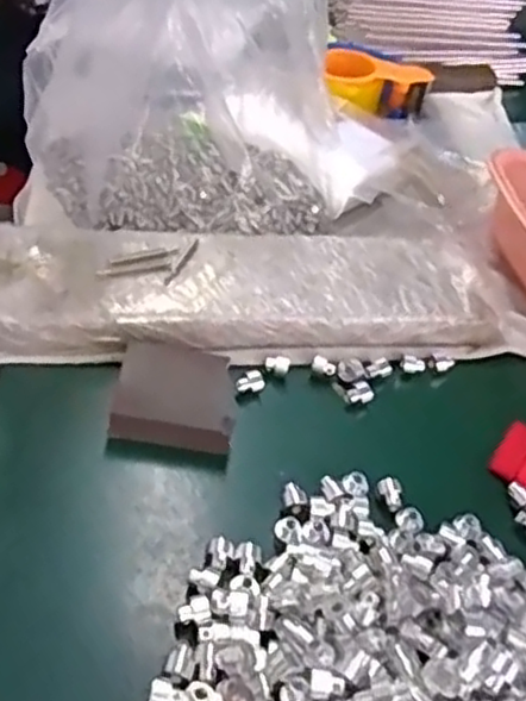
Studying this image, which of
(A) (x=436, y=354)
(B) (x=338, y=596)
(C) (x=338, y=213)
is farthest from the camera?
(C) (x=338, y=213)

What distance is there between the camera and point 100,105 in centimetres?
76.1

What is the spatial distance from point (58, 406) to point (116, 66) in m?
0.373

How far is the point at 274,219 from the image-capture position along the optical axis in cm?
68.4

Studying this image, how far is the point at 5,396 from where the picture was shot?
0.538m

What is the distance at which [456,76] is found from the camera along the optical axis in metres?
0.996

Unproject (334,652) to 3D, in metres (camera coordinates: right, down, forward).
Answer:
(0.036, 0.153, 0.433)

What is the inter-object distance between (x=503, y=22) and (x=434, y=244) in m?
0.527

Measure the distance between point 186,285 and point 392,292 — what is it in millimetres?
164

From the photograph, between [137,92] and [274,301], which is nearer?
[274,301]

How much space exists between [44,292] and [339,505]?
0.823 feet

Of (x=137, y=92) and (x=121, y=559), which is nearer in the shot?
(x=121, y=559)

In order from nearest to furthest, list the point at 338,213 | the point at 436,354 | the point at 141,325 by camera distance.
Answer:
the point at 141,325 < the point at 436,354 < the point at 338,213

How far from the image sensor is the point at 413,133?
838 millimetres

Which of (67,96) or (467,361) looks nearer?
(467,361)

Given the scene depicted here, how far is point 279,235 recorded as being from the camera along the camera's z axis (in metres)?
0.673

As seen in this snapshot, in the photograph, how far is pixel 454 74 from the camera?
0.999 metres

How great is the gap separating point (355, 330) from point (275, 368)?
74mm

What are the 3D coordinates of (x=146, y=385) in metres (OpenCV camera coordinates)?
(-0.079, 0.022, 0.538)

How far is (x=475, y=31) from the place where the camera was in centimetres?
103.4

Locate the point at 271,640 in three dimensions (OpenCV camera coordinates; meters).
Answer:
(0.003, 0.154, 0.450)

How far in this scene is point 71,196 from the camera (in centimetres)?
70.7

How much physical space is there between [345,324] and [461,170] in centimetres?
31.3
